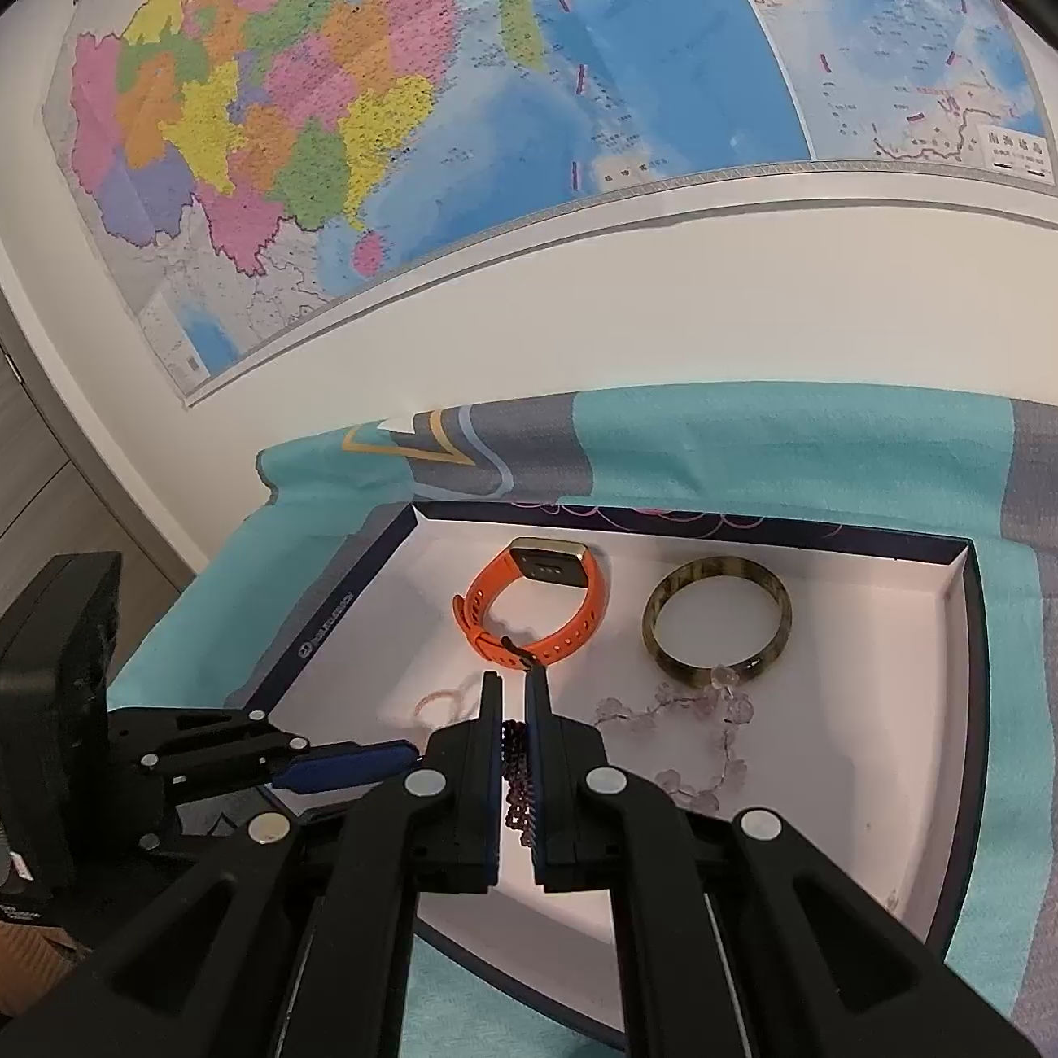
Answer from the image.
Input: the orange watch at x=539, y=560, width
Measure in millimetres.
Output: 66 mm
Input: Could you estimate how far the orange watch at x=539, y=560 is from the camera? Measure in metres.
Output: 0.239 m
